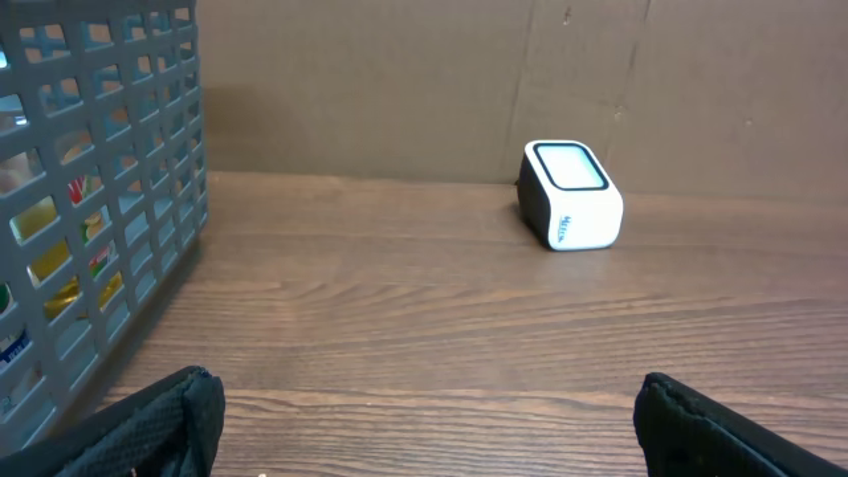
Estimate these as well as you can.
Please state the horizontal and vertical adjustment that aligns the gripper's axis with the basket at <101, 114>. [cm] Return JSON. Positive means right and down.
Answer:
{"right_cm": -17, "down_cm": -3}
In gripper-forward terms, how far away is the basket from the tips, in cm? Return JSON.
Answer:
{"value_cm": 15}
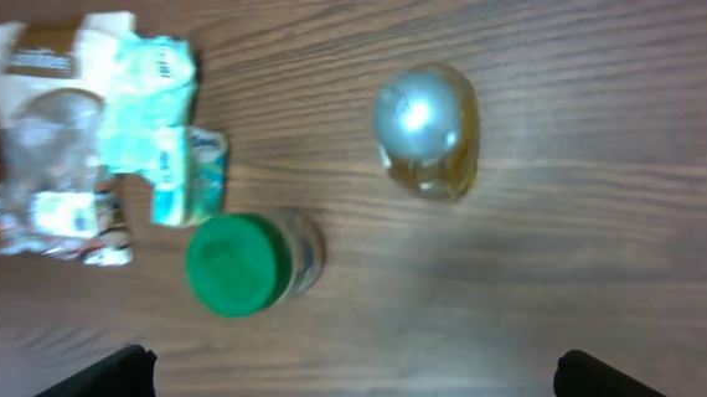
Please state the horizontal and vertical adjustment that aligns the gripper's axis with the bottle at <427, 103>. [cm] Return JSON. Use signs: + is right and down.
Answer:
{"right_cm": 2, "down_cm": -5}
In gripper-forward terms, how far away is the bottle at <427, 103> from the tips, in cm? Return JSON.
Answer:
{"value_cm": 7}
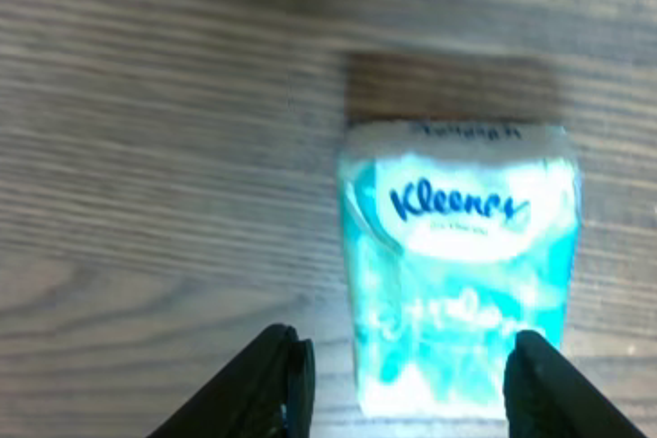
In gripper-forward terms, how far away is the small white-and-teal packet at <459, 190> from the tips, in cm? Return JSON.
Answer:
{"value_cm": 4}
